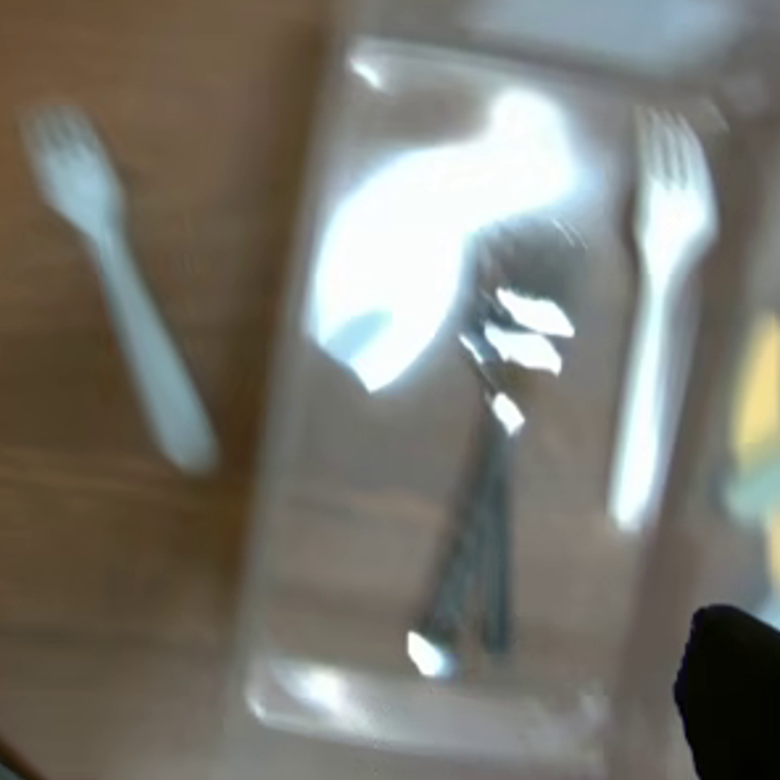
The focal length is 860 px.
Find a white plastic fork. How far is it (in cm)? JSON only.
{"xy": [64, 146], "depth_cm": 35.3}
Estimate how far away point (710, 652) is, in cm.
9.0
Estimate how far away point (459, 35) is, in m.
0.333
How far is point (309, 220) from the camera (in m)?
0.359
